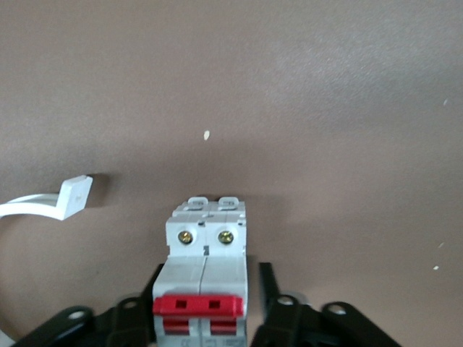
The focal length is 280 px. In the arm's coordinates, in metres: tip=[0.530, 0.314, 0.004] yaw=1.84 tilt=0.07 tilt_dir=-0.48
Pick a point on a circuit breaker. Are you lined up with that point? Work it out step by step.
Circuit breaker: at (205, 271)
Where the gripper would land: (216, 269)
Gap right in the image: about 0.002 m
Gap up in the image: about 0.029 m
Image right, in the arm's axes = (cos(yaw), sin(yaw)) = (cos(1.84), sin(1.84)) = (-0.266, 0.964)
Image up, in the arm's axes = (-sin(yaw), cos(yaw)) = (-0.964, -0.266)
Move = gap right * image right + gap up * image up = 0.002 * (-0.266, 0.964) + 0.029 * (-0.964, -0.266) = (-0.028, -0.006) m
New position = tip + move = (0.530, 0.314) + (-0.028, -0.006) = (0.502, 0.308) m
Length of the move = sqrt((-0.028)^2 + (-0.006)^2) = 0.029 m
Lined up (within 0.02 m)? 0.029 >= 0.02, so no
